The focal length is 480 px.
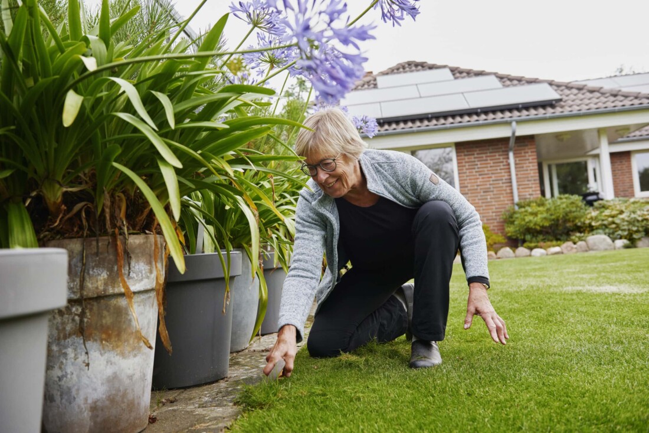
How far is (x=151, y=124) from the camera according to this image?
1.12 meters

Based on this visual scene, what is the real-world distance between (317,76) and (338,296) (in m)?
1.49

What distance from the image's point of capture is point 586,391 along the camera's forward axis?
137 centimetres

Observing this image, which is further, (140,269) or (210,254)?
(210,254)

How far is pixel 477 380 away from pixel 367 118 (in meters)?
2.45

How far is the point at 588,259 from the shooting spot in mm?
6445

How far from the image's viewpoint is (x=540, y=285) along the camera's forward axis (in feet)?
13.5

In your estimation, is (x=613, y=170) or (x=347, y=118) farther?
(x=613, y=170)

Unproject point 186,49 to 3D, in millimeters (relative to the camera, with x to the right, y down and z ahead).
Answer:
(-461, -560, 1622)

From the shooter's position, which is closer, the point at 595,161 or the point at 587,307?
the point at 587,307

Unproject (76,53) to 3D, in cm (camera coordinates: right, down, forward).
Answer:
(-58, -38, 113)

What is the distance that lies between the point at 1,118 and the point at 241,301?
145 cm

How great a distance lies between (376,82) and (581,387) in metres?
12.3

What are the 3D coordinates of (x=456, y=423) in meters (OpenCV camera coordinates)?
(0.33, 0.52, 1.21)

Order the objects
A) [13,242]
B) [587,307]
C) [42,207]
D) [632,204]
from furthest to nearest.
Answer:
[632,204] > [587,307] > [42,207] > [13,242]

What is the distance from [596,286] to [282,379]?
9.87 feet

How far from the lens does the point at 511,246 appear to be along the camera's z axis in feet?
32.1

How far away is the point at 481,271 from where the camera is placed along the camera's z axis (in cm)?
183

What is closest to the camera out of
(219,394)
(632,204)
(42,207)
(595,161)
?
(42,207)

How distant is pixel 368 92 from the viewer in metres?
12.0

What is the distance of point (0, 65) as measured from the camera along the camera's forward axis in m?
1.31

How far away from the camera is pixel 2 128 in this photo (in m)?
1.11

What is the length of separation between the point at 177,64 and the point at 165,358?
1045 mm
